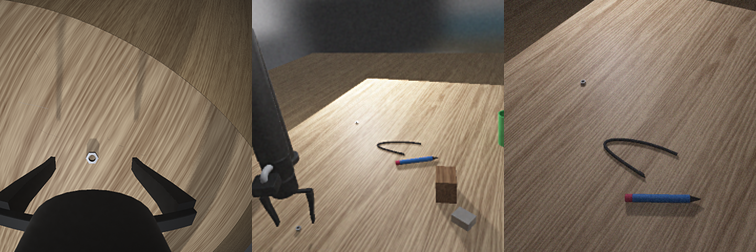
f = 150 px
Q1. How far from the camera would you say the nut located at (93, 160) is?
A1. 17.2 cm

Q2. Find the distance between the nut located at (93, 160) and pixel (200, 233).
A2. 28.4 cm

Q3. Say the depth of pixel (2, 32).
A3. 13.2 cm

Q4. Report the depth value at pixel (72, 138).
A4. 16.9 cm

